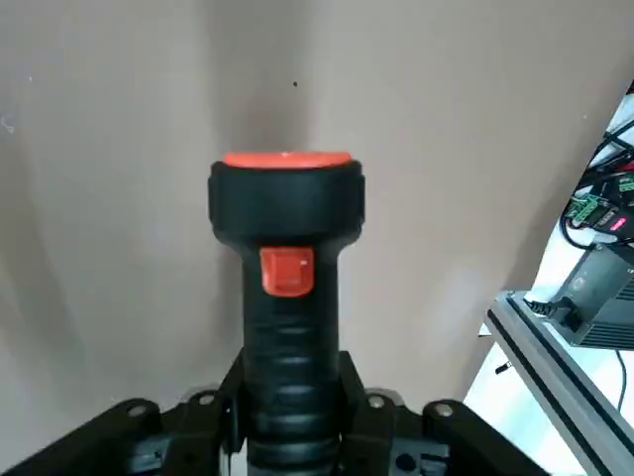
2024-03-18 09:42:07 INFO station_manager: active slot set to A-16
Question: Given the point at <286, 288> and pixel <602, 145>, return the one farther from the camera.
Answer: pixel <602, 145>

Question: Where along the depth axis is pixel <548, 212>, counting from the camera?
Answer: about 39.0 cm

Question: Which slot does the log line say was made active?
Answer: The active slot was set to A-16.

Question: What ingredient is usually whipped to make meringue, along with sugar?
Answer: Egg whites

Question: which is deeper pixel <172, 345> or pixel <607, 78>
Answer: pixel <172, 345>

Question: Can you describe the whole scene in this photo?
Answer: A black flashlight-shaped object with an orange-red rim and button is held upright between the black jaws of a gripper. Behind it is a plain, pale greyish surface. On the right side there is a metal rail, a grey metal box and some electronics with black cables.

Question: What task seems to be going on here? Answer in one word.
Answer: Grasping

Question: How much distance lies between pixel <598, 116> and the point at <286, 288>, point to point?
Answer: about 37.5 cm

